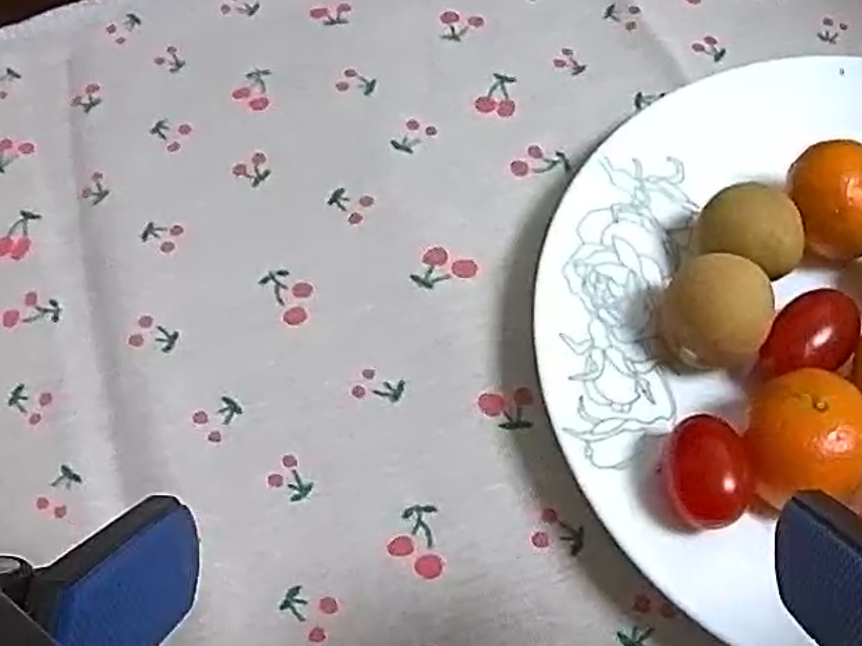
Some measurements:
Query: Range to the red cherry tomato seen at [706, 455]?
Options: 0.445 m | 0.218 m | 1.845 m | 0.906 m
Result: 0.218 m
Query: How far from the camera would you say the white plate seen at [613, 400] is?
Options: 0.402 m | 0.244 m
Result: 0.244 m
Query: Does the red cherry tomato seen at [706, 455] have a width larger than 0.03 m?
Options: No | Yes
Result: No
Query: What is the distance between the white plate seen at [613, 400] and the red cherry tomato seen at [706, 455], measured point to point?
Options: 0.032 m | 0.150 m | 0.070 m
Result: 0.032 m
